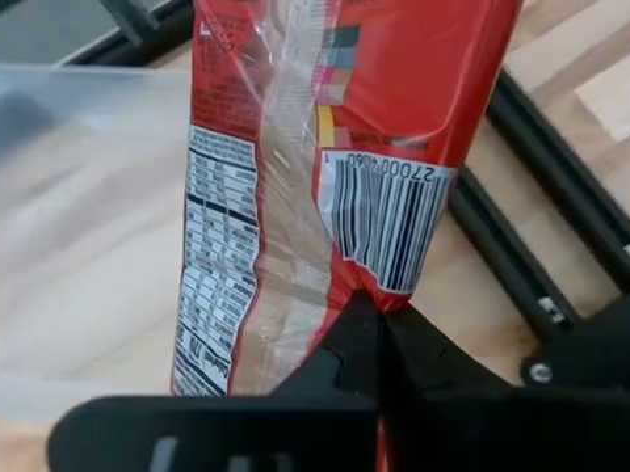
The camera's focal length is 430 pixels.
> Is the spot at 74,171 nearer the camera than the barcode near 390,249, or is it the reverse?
the barcode near 390,249
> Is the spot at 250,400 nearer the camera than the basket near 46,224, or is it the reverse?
the spot at 250,400
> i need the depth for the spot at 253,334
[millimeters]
131 mm
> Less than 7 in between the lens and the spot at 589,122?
no
